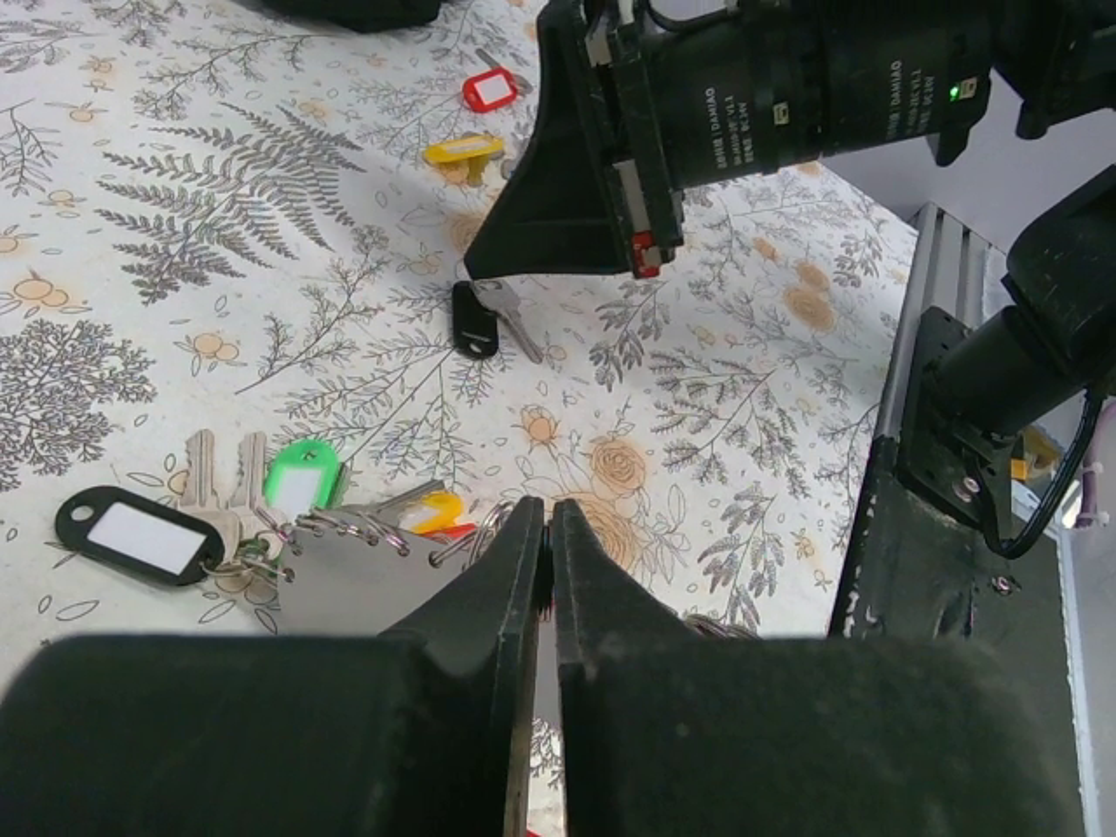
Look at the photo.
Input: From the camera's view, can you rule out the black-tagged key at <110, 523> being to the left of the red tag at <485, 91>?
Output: no
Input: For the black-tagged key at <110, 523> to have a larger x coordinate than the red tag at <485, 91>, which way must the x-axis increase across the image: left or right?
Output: left
